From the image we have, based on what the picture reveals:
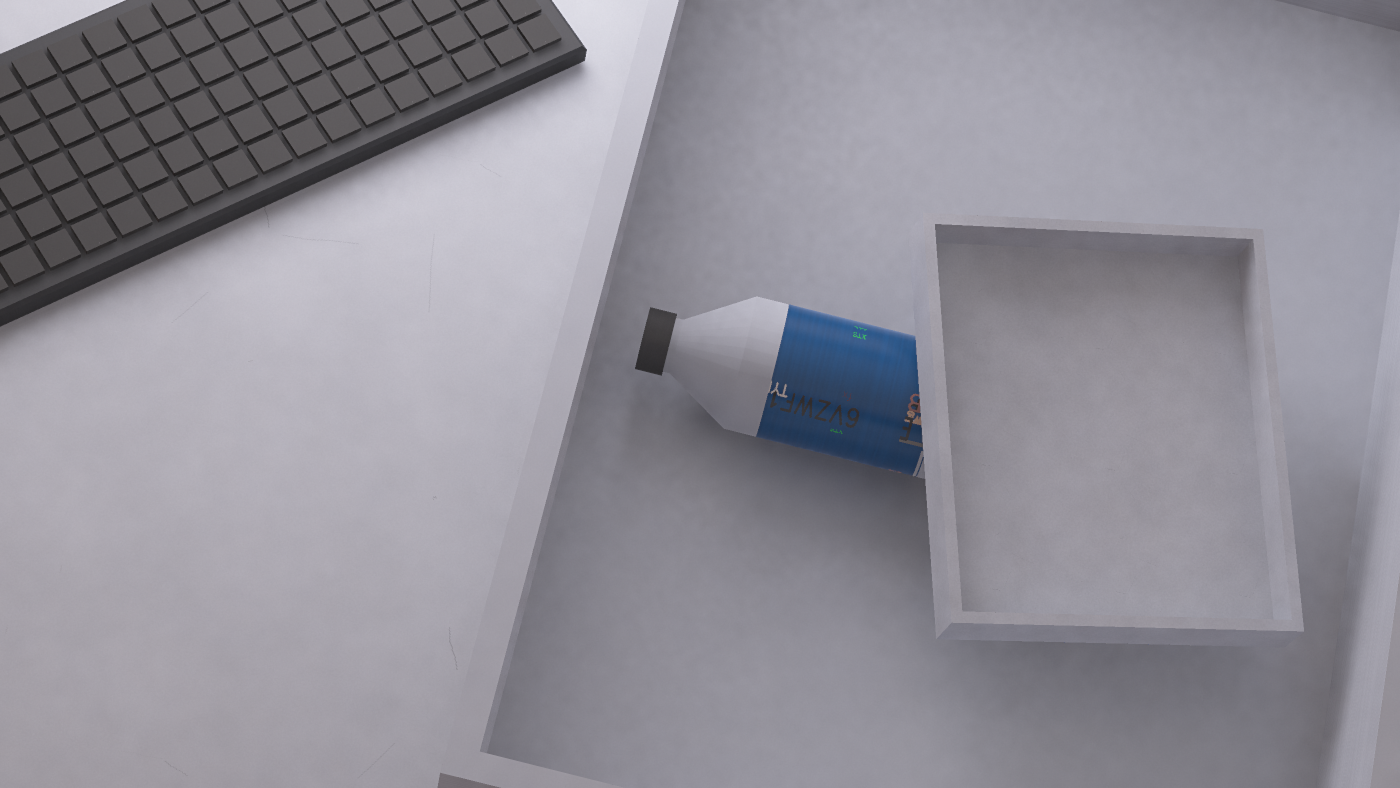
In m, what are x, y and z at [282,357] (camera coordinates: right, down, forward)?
(-0.197, -0.017, 1.902)

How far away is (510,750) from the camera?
1814 mm

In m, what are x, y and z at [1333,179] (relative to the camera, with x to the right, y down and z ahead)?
(0.318, -0.108, 2.026)

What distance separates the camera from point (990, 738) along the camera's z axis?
6.063ft

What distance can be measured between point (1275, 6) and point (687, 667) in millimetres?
498

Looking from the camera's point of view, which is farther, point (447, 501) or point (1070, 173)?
point (1070, 173)

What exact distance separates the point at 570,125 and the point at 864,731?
350 mm

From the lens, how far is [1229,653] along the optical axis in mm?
1885

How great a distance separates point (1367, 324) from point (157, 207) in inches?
23.33

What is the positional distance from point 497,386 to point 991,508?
24.5 centimetres

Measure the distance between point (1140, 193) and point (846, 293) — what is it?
16.5cm

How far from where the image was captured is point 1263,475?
6.141ft

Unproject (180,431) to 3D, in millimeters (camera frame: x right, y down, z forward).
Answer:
(-241, 17, 1876)

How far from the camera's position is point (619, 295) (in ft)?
6.36

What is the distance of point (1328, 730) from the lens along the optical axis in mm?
1860

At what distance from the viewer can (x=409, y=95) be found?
196.3 cm

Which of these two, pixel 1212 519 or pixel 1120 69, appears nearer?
pixel 1212 519

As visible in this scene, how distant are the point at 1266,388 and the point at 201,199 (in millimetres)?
510

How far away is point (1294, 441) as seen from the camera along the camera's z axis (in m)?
1.95

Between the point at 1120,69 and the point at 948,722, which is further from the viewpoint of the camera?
the point at 1120,69

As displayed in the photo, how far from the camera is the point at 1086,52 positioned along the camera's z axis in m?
2.04
